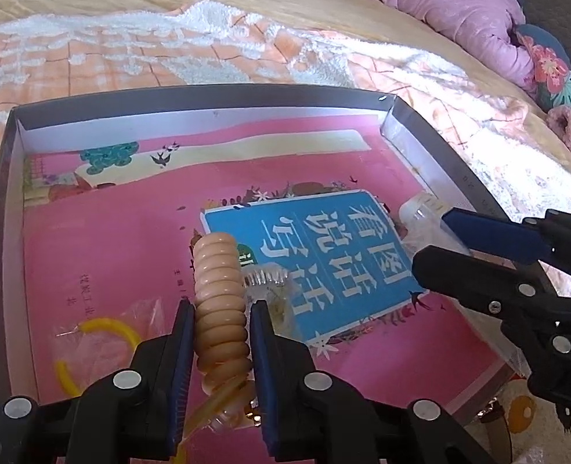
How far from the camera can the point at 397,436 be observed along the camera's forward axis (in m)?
0.07

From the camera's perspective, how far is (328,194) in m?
0.23

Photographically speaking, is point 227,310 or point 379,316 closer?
point 227,310

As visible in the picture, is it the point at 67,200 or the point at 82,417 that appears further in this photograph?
the point at 67,200

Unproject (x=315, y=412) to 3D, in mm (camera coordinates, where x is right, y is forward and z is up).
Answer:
(8, 74, -41)

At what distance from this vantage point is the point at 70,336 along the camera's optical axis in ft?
0.39

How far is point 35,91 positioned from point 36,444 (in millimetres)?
275

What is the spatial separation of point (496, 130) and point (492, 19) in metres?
0.70

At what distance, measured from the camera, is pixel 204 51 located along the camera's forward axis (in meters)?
0.33

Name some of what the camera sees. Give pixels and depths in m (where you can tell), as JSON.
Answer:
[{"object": "bag", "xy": [100, 345], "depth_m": 0.121}, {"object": "peach spiral hair tie", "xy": [217, 293]}, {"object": "shallow grey box", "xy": [0, 229], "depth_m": 0.114}]

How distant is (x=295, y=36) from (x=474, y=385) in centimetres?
35.3

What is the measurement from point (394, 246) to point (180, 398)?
17.4 centimetres

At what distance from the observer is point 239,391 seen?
0.353 ft

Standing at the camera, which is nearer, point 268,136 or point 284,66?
point 268,136

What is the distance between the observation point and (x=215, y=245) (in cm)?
12.9

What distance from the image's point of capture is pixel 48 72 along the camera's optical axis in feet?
0.78

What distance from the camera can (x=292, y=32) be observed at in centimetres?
34.9

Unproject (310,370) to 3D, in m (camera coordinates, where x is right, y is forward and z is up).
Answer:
(0.007, 0.088, -0.036)
